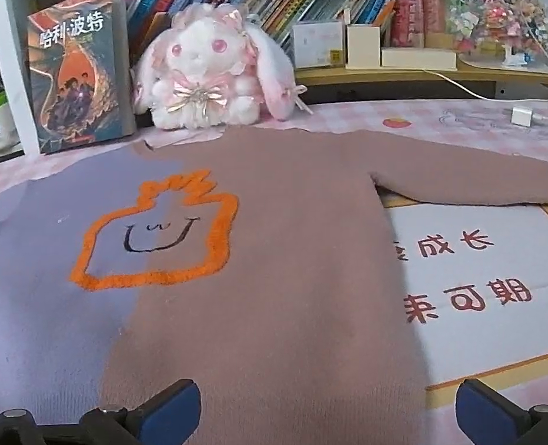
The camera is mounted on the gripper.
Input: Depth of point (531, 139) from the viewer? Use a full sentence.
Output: As far as I can tell, point (531, 139) is 49.0 cm from the camera.
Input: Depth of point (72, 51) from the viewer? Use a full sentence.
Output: As far as I can tell, point (72, 51) is 55.9 cm from the camera.
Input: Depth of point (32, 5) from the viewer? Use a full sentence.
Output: As far as I can tell, point (32, 5) is 64.1 cm from the camera.
